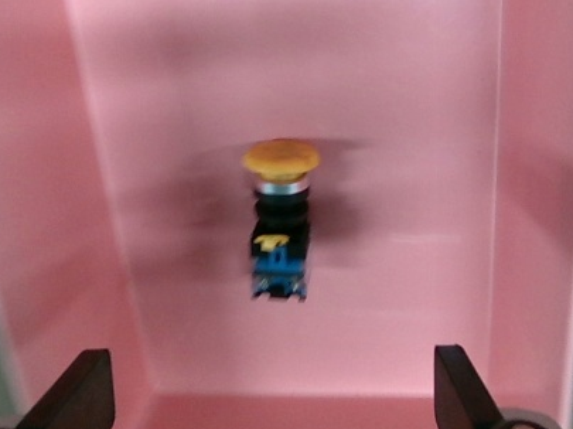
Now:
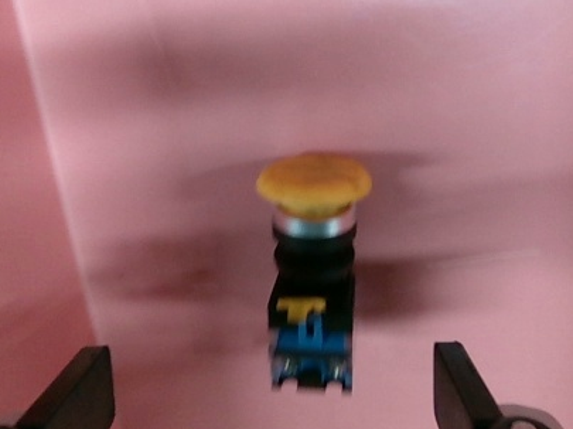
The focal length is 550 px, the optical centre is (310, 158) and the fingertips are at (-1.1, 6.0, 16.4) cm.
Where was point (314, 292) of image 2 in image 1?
[281, 232]
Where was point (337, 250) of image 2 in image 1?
[296, 203]
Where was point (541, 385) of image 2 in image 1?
[441, 299]
